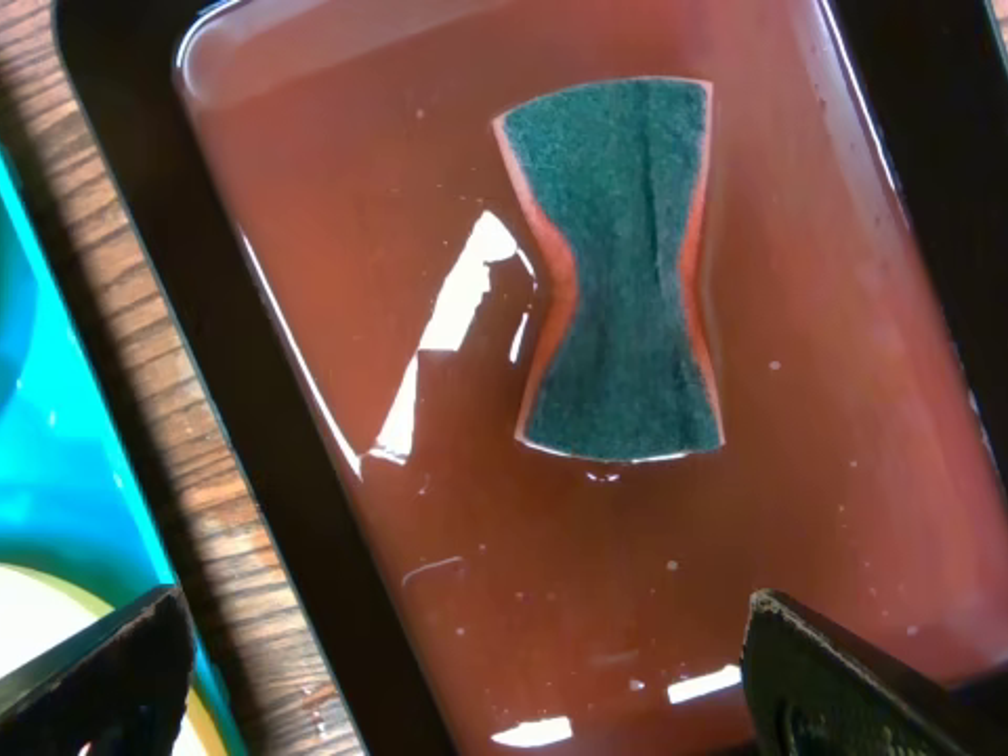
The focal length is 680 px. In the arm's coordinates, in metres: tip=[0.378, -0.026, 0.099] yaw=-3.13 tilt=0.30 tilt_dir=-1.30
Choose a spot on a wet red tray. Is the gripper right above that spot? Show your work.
Wet red tray: at (849, 421)
Where the gripper would land: (494, 445)
Gap right in the picture ≈ 0.098 m
Gap up in the picture ≈ 0.010 m
Picture right, in the arm's axes = (cos(yaw), sin(yaw)) = (cos(-3.13), sin(-3.13)) = (-1.000, -0.012)
Picture up, in the arm's axes = (-sin(yaw), cos(yaw)) = (0.012, -1.000)
Move = gap right · picture right + gap up · picture up = 0.098 · (-1.000, -0.012) + 0.010 · (0.012, -1.000) = (-0.098, -0.011) m
Goal = tip + move = (0.378, -0.026) + (-0.098, -0.011) = (0.280, -0.037) m
Distance to move = √((-0.098)² + (-0.011)²) = 0.099 m
Lined up (within 0.02 m)? 0.099 ≥ 0.02, so no
